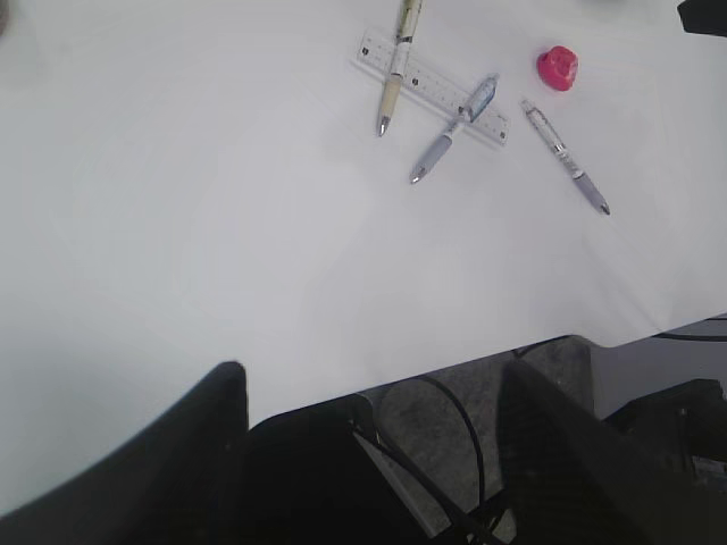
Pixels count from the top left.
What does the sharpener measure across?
about 1.7 inches
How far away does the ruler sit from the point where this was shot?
about 19.9 inches
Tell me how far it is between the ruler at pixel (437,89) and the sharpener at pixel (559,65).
about 5.8 inches
